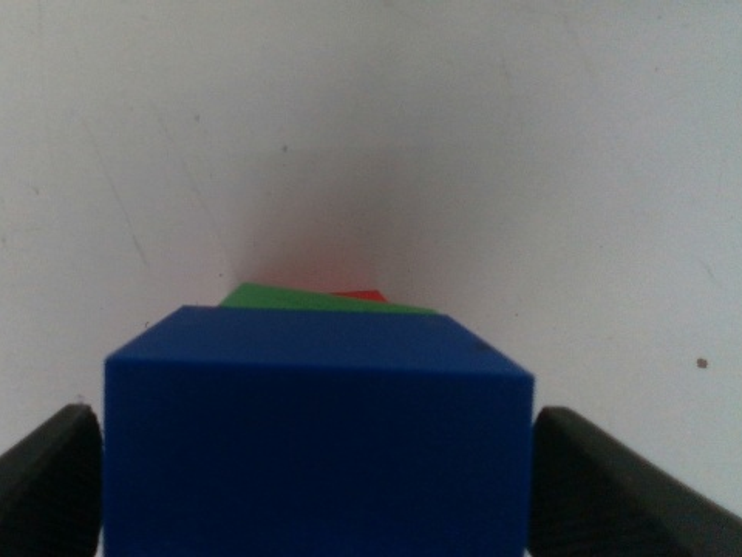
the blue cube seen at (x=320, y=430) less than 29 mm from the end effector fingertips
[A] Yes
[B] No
[A]
